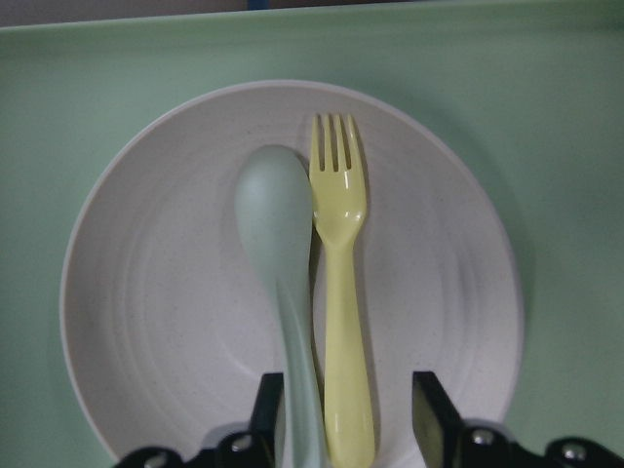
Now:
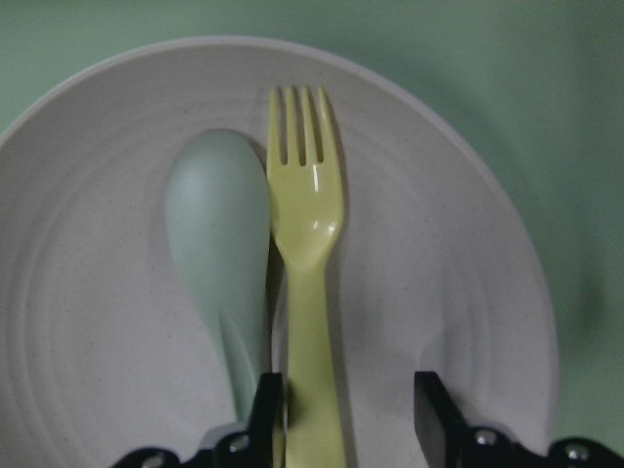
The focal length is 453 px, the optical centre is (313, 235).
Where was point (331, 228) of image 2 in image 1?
[358, 217]
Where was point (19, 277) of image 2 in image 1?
[123, 257]
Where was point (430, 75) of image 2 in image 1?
[430, 104]
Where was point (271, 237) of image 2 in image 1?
[313, 223]
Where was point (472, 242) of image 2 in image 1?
[462, 226]
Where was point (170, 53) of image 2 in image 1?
[242, 91]
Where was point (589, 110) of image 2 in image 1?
[550, 128]
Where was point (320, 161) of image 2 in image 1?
[348, 168]
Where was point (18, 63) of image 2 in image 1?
[119, 97]
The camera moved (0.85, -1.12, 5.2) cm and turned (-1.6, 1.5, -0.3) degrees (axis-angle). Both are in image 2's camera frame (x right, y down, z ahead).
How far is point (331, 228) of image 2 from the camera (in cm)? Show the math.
Same point in image 1: (358, 217)
Lens distortion: small
Without the rotation = (358, 217) rotated by (1.6, -1.5, 0.3) degrees = (346, 205)
Shift in y = 205 - 228 = -23 px
Pixels from centre = 205 - 235 = -30 px
Depth = (focal length × move down - pixels from centre × move ahead) / shift = (453 × (-1.12) - (-30) × 5.2) / (-23) = (-507.36 - (-156)) / (-23) = -351.36 / (-23) = 15.3 cm
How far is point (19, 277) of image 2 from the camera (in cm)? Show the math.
Same point in image 1: (123, 257)
Lens distortion: small
Without the rotation = (123, 257) rotated by (1.6, -1.5, 0.3) degrees = (109, 243)
Shift in x = 109 - 19 = 90 px
Pixels from centre = 109 - 313 = -204 px
Depth = (focal length × move right - pixels from centre × move ahead) / shift = (453 × 0.85 - (-204) × 5.2) / 90 = (385.05 - (-1060.8)) / 90 = 1445.85 / 90 = 16.1 cm
